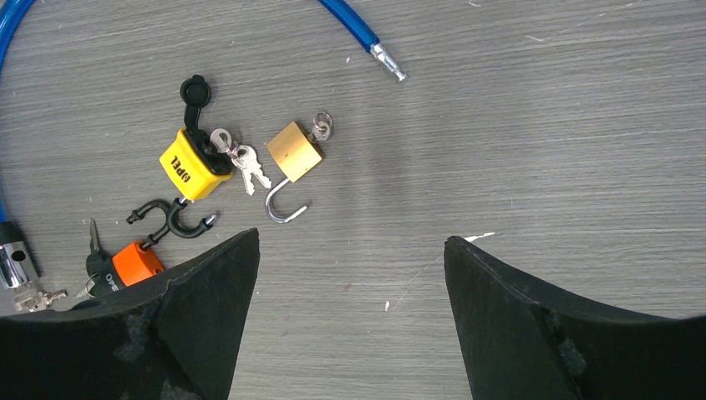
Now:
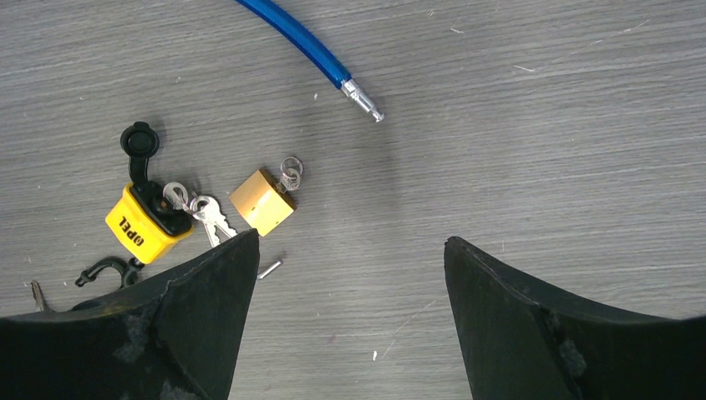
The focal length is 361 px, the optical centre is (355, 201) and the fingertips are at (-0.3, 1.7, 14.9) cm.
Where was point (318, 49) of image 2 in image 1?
[353, 19]
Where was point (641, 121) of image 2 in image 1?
[643, 87]
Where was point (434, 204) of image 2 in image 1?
[448, 160]
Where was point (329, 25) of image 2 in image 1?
out of view
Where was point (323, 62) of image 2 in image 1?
[357, 30]
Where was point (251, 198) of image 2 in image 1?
[285, 145]
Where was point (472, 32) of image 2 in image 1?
[487, 5]
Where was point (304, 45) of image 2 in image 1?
[342, 15]
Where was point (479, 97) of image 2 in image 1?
[493, 63]
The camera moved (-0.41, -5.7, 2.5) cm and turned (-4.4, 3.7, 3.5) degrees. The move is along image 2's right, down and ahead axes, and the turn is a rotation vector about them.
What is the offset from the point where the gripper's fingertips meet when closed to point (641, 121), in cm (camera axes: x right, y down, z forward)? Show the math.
In image 1: (643, 87)
Lens distortion: small
Corrected for the turn = (643, 87) rotated by (4.4, -3.7, -3.5) degrees = (606, 45)
Parallax in y = 45 - 121 = -76 px
Pixels from centre = 45 - 201 = -156 px
Depth = (focal length · move down - pixels from centre · move ahead) / parallax = (361 · (-5.7) - (-156) · 2.5) / (-76) = (-2057.7 - (-390)) / (-76) = -1667.7 / (-76) = 21.9 cm
Right of the camera ≈ 17.6 cm
Down from the camera ≈ -4.9 cm
Offset = (right, down, depth) - fingertips = (17.6, -4.9, 21.9) - (-0.3, 1.7, 14.9) = (17.9, -6.6, 7.0) cm
Between the fingers? no
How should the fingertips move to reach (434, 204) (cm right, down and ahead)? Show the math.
In image 1: (448, 160)
Lens distortion: small
Corrected for the turn = (448, 160) rotated by (4.4, -3.7, -3.5) degrees = (421, 128)
Parallax in y = 128 - 204 = -76 px
Pixels from centre = 128 - 201 = -73 px
Depth = (focal length · move down - pixels from centre · move ahead) / parallax = (361 · (-5.7) - (-73) · 2.5) / (-76) = (-2057.7 - (-182.5)) / (-76) = -1875.2 / (-76) = 24.7 cm
Right of the camera = (x - centre x) · depth / focal length = (434 - 355) · 24.7 / 361 = 5.4 cm
Down from the camera = (y - centre y) · depth / focal length = (204 - 201) · 24.7 / 361 = 0.2 cm
Offset = (right, down, depth) - fingertips = (5.4, 0.2, 24.7) - (-0.3, 1.7, 14.9) = (5.7, -1.5, 9.8) cm
Between the fingers? no
